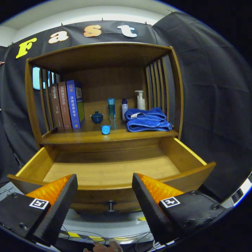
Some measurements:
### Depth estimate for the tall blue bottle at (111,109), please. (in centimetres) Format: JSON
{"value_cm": 58.5}

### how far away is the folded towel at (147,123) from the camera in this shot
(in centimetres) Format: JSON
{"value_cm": 41.4}

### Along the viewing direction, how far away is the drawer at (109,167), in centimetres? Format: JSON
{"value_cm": 38.0}

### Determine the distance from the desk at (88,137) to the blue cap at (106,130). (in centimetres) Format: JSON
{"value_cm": 7.1}

